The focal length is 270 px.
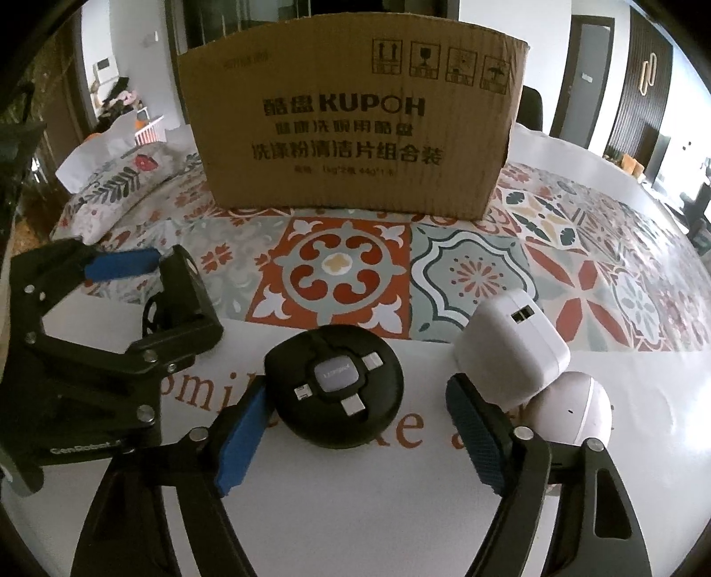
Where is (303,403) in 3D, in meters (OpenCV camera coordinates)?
(-0.021, 0.037, 0.096)

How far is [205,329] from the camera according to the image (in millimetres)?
118

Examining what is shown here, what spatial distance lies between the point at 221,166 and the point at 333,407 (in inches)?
7.67

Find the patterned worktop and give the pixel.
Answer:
(467, 275)

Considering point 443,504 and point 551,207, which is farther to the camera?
point 551,207

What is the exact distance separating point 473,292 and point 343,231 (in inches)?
3.90

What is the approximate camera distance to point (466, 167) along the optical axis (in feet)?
0.52

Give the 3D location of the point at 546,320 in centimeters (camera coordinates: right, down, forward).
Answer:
(7.7, 0.6, 9.4)

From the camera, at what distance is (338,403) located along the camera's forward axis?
9.6 centimetres

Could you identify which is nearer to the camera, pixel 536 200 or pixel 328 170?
pixel 328 170

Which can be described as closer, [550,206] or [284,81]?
[284,81]

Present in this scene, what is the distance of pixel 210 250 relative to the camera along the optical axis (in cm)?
18.5

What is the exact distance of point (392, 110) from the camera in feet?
0.44

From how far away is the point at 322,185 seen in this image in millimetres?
189

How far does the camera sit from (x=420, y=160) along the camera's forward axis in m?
0.16

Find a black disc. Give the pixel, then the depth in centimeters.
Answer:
(334, 389), 9.8 centimeters

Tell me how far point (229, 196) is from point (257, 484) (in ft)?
0.69

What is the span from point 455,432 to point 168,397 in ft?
0.49

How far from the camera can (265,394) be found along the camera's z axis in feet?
0.34
